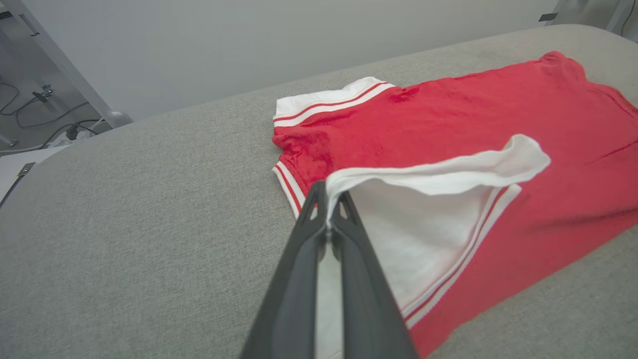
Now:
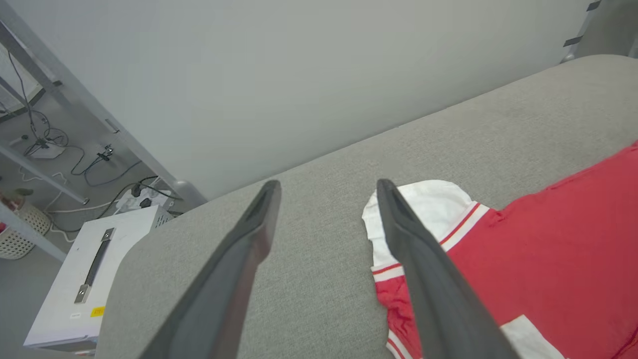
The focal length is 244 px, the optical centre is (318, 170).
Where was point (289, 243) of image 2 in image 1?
[221, 155]
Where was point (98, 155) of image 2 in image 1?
[34, 95]
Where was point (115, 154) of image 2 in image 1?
[55, 96]
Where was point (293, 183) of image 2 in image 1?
[238, 102]
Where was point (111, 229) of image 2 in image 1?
[31, 164]
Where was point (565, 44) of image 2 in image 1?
[541, 18]
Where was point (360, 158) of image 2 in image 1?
[318, 83]
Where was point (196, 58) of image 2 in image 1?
out of view
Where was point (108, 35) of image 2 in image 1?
out of view
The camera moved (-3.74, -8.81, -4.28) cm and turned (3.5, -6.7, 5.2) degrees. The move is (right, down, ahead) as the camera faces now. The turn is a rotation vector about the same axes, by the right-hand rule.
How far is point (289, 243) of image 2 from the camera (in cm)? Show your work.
Same point in image 1: (221, 155)
Lens distortion: small
Corrected for the turn = (221, 155) rotated by (-3.5, 6.7, -5.2) degrees = (253, 177)
Disparity in y = 177 - 243 = -66 px
Pixels from centre = 177 - 170 = 7 px
Depth = (focal length * move down - pixels from centre * move ahead) / disparity = (244 * (-8.81) - 7 * (-4.28)) / (-66) = (-2149.64 - (-29.96)) / (-66) = -2119.68 / (-66) = 32.1 cm
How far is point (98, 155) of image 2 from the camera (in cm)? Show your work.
Same point in image 1: (34, 95)
Lens distortion: too large to triangulate
Depth by eye ~ 124.5 cm
